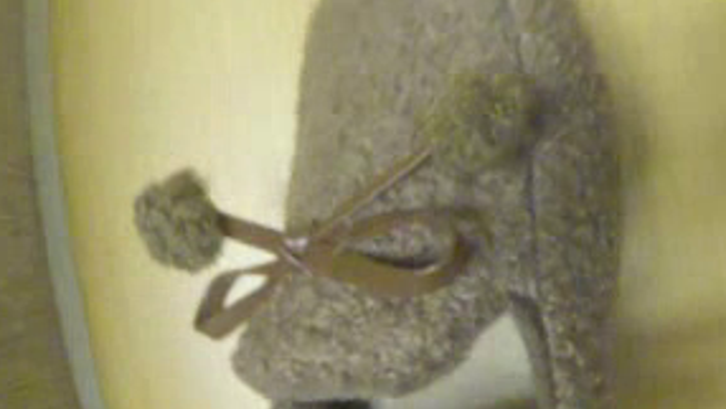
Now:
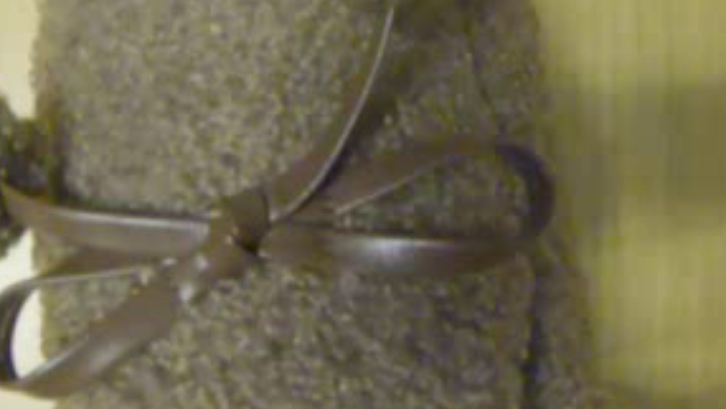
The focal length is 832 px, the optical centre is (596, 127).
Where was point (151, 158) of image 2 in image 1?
out of view
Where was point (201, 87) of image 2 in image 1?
out of view
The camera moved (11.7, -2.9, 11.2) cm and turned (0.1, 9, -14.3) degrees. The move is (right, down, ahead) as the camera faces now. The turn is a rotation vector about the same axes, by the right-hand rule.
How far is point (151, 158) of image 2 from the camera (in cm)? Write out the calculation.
Match in image 1: out of view, so can't triangulate
Estimated depth ≈ 9.8 cm
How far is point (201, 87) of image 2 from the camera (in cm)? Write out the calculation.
Match in image 1: out of view, so can't triangulate
Estimated depth ≈ 10.1 cm
